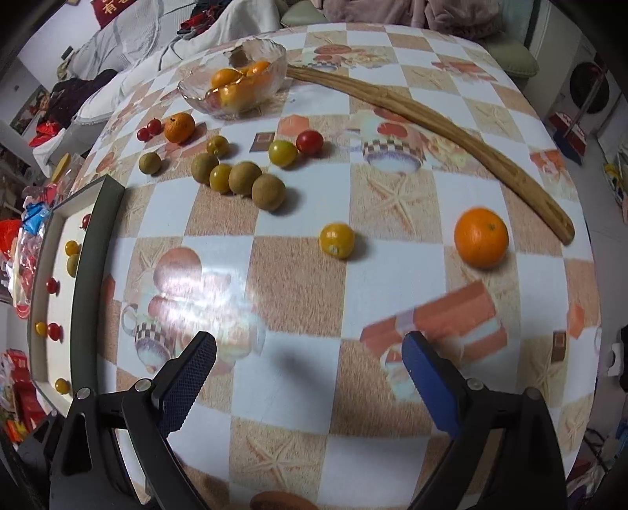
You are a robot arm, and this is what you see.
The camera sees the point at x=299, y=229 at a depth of 163 mm.
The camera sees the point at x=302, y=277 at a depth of 153 mm.
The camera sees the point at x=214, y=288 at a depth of 161 mm.
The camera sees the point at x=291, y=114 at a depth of 198 mm.
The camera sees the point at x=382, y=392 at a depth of 125 mm.
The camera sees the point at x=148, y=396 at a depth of 61 mm.
